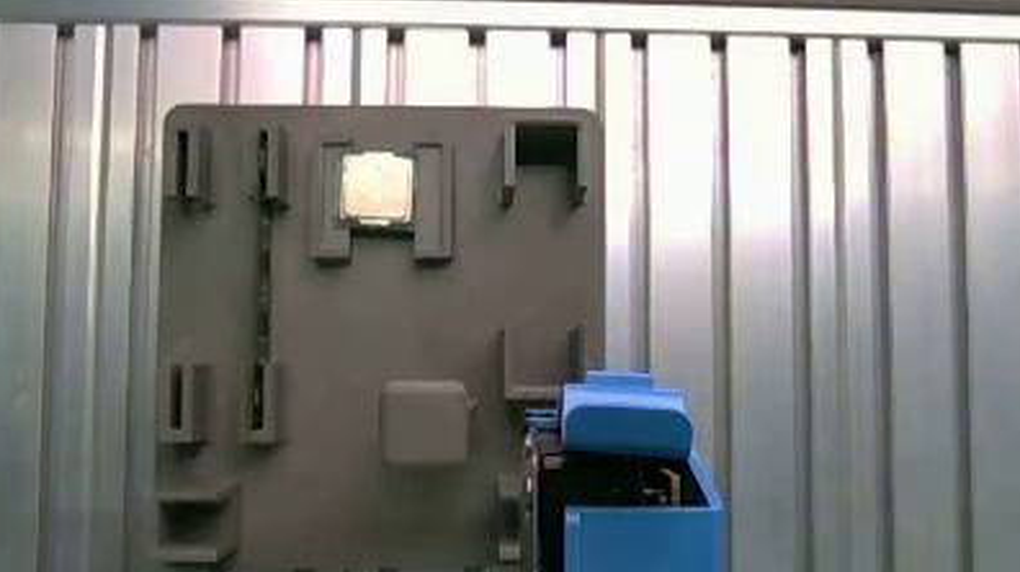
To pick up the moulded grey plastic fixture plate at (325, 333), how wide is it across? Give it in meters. ~0.204 m.
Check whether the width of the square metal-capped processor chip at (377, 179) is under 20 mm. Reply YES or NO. NO.
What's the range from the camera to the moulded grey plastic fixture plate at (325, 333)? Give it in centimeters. ~47.3 cm.
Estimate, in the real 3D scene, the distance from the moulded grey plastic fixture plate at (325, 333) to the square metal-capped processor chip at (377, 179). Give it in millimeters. ~75 mm.
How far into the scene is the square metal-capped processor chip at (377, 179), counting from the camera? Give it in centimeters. ~46.7 cm.
